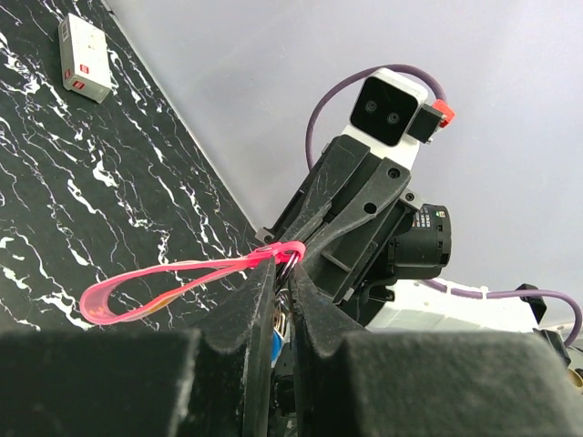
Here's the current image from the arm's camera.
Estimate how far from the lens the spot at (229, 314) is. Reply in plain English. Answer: The spot at (229, 314) has a depth from the camera of 8.6 centimetres.
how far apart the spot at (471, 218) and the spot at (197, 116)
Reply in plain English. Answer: The distance of the spot at (471, 218) from the spot at (197, 116) is about 57.2 centimetres.
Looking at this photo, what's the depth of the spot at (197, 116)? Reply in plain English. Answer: The spot at (197, 116) has a depth from the camera of 72.8 centimetres.
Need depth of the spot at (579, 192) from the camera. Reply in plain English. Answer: Seen from the camera, the spot at (579, 192) lies at a depth of 59.6 centimetres.
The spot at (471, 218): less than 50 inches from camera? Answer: Yes
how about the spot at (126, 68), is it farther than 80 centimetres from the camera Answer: No
